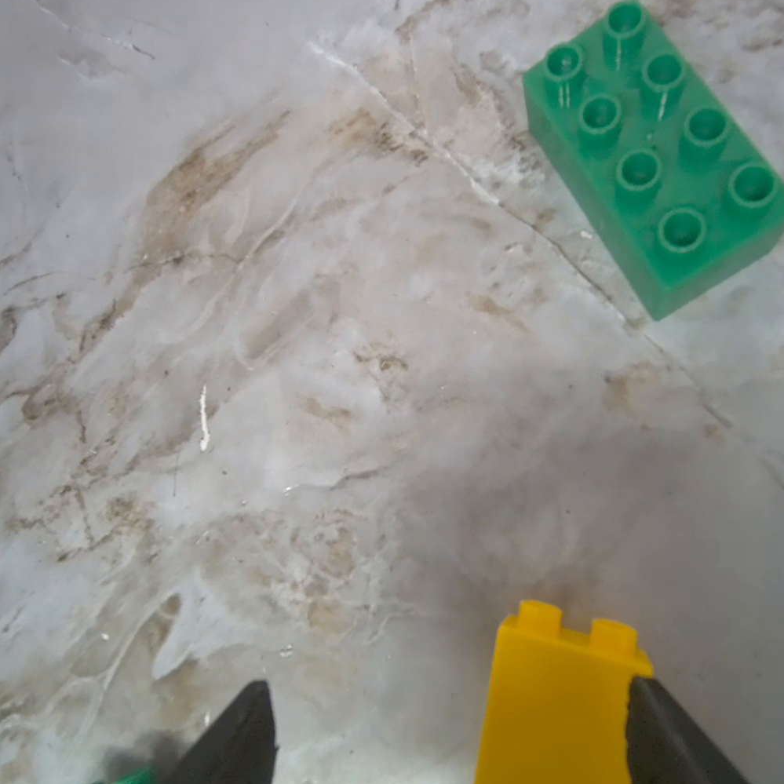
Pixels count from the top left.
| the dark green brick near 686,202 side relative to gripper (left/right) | right |
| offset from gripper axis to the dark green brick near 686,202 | right: 5.0 centimetres, up: 7.4 centimetres |
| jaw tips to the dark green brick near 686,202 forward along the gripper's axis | 5.9 centimetres |
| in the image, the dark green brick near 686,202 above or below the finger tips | above |
